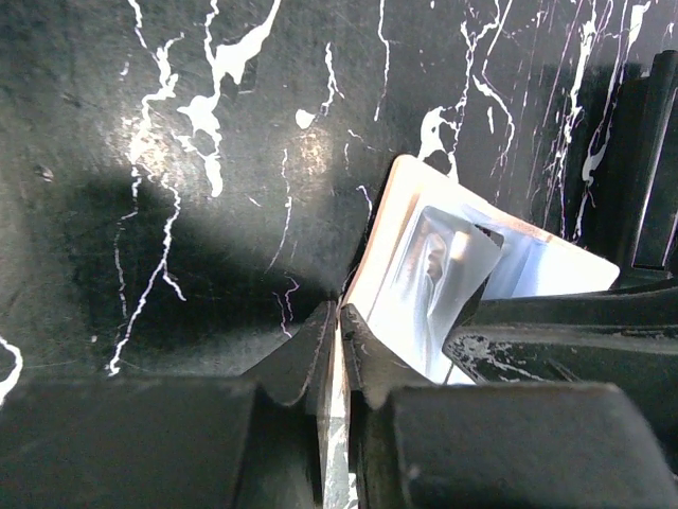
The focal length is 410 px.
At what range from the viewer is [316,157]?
13.2cm

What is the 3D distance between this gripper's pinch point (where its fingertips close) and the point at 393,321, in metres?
0.029

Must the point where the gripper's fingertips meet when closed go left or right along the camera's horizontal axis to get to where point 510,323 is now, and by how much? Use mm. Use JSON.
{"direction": "right", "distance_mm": 70}

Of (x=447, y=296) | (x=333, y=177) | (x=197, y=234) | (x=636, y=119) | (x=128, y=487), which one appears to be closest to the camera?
(x=128, y=487)

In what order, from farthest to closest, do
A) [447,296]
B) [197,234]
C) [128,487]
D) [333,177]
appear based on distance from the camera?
[447,296], [333,177], [197,234], [128,487]

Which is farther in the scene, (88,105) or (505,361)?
(505,361)

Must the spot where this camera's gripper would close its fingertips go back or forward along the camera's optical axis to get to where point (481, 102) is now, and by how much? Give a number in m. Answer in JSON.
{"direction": "forward", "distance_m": 0.019}

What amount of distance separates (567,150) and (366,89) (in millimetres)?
137

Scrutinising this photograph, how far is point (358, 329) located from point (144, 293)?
0.060 meters

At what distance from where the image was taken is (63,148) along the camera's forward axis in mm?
94

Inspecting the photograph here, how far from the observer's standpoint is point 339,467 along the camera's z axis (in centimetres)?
18.2

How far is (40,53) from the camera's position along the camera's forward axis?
87 mm

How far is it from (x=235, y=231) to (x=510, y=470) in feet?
0.348

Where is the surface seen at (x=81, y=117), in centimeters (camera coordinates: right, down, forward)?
(-6.0, -3.3, 9.4)

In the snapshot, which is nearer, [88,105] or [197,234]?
[88,105]

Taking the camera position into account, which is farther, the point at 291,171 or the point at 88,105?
the point at 291,171

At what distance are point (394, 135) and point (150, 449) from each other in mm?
135

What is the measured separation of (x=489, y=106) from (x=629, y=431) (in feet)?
0.542

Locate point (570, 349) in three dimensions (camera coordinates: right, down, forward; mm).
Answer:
(74, 29, 132)

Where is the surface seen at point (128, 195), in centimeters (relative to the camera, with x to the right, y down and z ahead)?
(-5.4, -1.6, 10.4)

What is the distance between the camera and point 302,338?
0.107 metres

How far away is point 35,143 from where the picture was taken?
0.091 metres

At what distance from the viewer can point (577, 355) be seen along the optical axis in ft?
0.429

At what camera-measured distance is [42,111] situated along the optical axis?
90 mm

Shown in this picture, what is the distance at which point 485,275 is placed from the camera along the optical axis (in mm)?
186

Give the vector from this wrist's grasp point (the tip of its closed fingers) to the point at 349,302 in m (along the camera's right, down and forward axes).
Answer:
(0.005, -0.003, 0.004)
